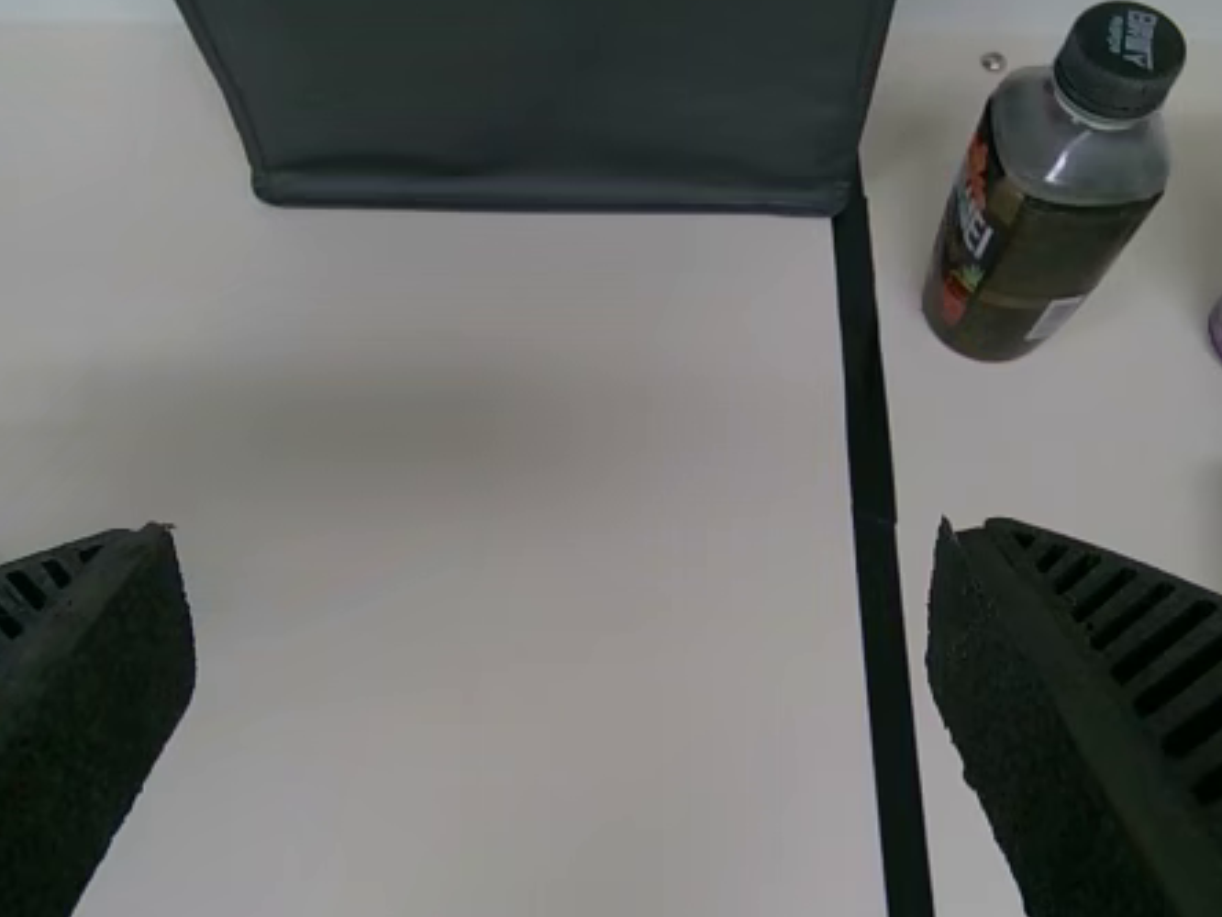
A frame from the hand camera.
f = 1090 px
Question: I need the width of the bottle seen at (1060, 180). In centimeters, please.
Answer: About 7.2 cm.

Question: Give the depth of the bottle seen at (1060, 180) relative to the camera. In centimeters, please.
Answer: About 39.8 cm.

